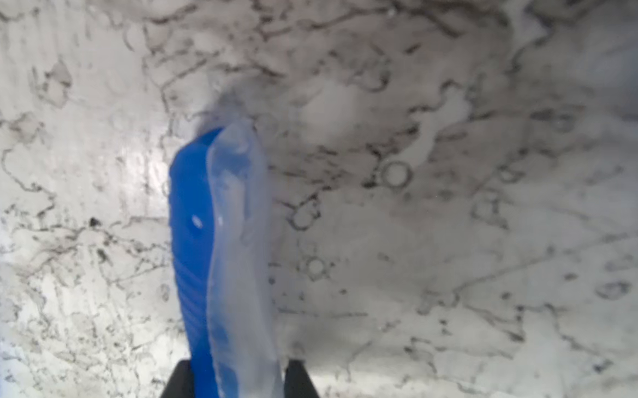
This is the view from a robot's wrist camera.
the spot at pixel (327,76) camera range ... 6.4 cm
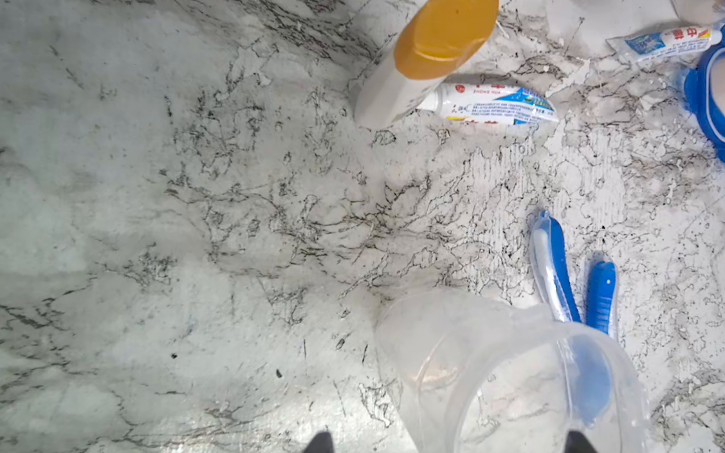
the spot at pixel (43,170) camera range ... 22.8 cm
